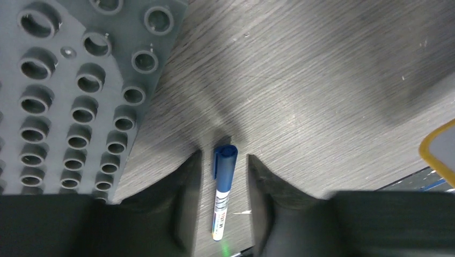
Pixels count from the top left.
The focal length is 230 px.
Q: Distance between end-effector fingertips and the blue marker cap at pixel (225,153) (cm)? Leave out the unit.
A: 1.0
